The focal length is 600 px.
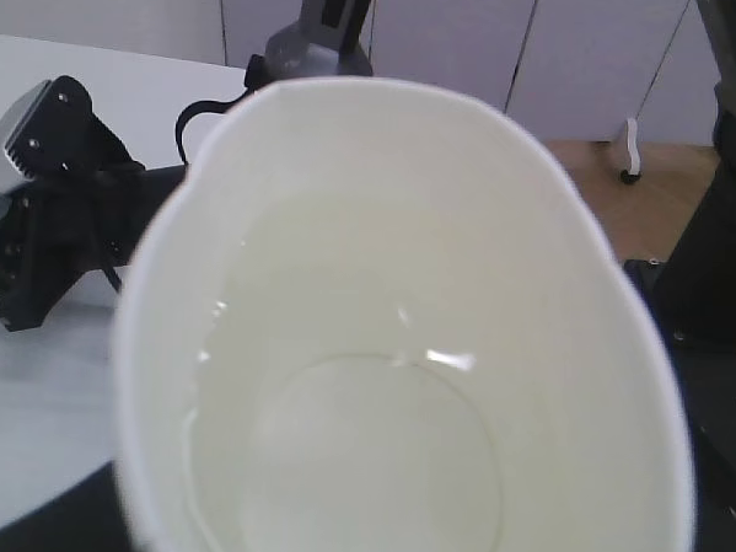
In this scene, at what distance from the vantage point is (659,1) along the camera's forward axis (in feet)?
5.65

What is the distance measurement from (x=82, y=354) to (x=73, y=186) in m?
0.12

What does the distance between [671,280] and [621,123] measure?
1813mm

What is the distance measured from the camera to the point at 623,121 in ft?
6.70

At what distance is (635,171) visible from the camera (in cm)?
202.2

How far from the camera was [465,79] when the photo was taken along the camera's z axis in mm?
1819

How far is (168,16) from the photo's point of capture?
3.931ft

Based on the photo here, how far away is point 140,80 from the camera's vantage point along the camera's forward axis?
629mm

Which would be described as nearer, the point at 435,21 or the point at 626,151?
the point at 435,21

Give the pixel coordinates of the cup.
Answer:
(371, 380)

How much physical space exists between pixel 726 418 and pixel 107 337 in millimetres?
401

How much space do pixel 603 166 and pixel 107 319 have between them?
200.6 cm

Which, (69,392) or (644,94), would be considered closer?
(69,392)

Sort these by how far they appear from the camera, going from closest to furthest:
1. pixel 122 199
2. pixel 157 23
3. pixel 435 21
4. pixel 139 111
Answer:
pixel 122 199
pixel 139 111
pixel 157 23
pixel 435 21

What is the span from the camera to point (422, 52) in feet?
5.66

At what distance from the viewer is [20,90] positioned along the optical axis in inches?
23.55

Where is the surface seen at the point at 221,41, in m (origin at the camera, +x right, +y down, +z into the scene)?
(-0.364, -0.585, 1.484)

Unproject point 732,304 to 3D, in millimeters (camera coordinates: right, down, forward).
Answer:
(240, 18, 406)
